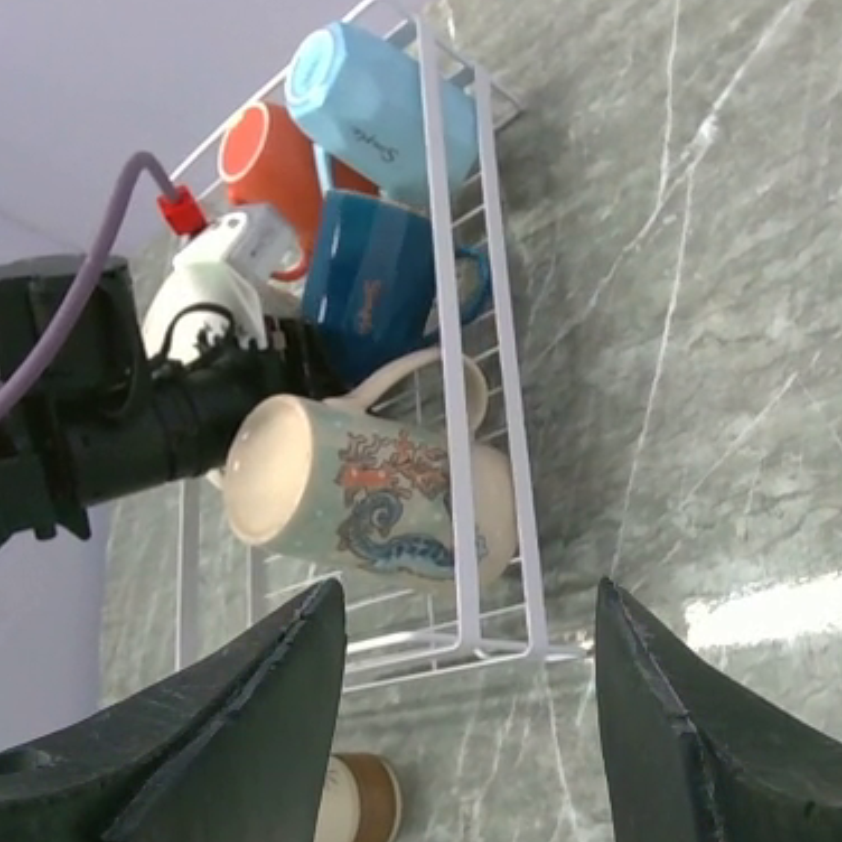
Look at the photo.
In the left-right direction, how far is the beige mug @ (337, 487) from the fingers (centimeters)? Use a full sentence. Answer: Laterally, the beige mug @ (337, 487) lies away from the gripper tips by 7 cm to the left.
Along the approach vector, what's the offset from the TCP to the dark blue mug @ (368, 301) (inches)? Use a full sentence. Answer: Along the gripper's pointing direction, the dark blue mug @ (368, 301) lies ahead of the fingertips by 13 in.
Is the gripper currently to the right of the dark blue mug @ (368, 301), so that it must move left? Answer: Yes
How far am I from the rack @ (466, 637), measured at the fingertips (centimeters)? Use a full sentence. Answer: The rack @ (466, 637) sits 28 cm from the gripper's fingertips.
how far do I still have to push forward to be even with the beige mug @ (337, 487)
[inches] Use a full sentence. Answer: The beige mug @ (337, 487) lies ahead of the gripper tips, along the gripper axis, by 7 in.
